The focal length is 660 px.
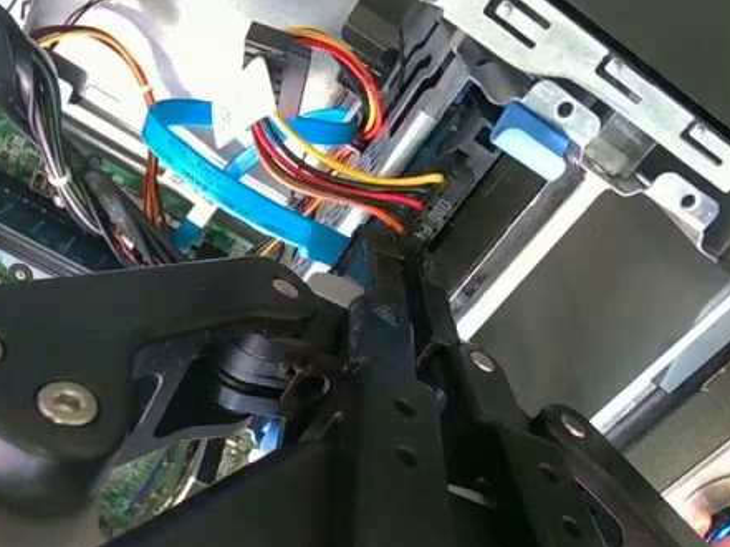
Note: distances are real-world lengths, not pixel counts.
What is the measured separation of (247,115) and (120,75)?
0.160m

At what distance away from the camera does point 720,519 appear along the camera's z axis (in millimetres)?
384

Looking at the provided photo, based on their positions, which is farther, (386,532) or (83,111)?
(83,111)

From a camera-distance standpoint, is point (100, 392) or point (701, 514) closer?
point (100, 392)

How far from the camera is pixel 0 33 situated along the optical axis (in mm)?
175

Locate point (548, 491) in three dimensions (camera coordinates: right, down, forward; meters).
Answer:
(0.025, 0.029, 0.088)

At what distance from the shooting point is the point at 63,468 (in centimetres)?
6.3

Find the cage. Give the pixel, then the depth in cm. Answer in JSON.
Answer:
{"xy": [600, 93], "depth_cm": 12.7}

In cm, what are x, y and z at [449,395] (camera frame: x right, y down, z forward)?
(1.5, 2.2, 11.9)

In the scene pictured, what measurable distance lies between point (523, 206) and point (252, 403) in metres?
0.082

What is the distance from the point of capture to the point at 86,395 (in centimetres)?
7.1

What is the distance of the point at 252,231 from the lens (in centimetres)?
31.0

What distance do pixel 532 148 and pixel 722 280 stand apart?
0.064 meters

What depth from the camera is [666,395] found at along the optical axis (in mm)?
159

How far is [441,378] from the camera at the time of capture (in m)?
0.124

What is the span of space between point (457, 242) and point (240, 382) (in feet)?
0.238

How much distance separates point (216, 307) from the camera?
9.8 cm

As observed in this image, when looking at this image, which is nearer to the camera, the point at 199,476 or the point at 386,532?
the point at 386,532
